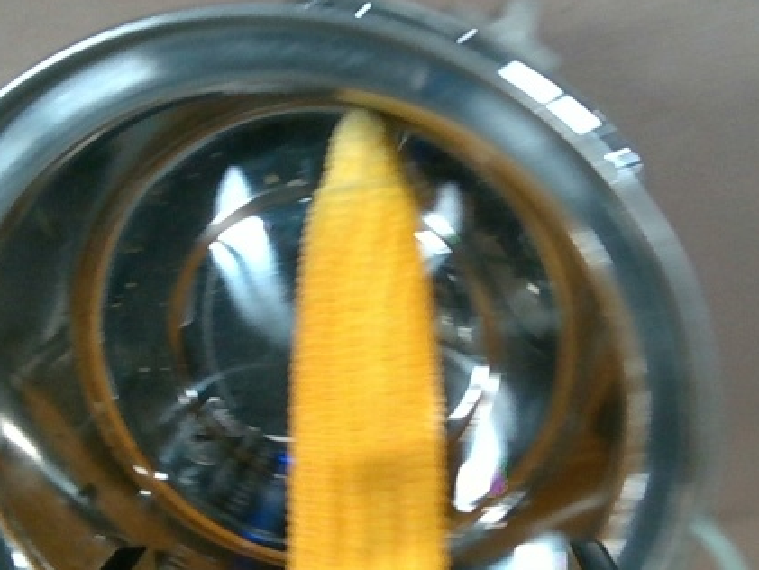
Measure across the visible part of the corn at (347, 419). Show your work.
True size ≈ 5.1 cm
Endpoints: (289, 419), (444, 419)
Size in pixels = 444 - 289 = 155 px
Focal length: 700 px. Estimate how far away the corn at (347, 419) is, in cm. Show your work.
Distance from the camera = focal length · true size / size in pixels = 700 · 5.1 / 155 = 23.0 cm
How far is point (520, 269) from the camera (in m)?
0.249
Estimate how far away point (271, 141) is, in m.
0.252
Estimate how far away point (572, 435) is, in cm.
24.4
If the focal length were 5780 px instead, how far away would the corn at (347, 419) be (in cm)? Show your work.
Distance from the camera = focal length · true size / size in pixels = 5780 · 5.1 / 155 = 190.2 cm
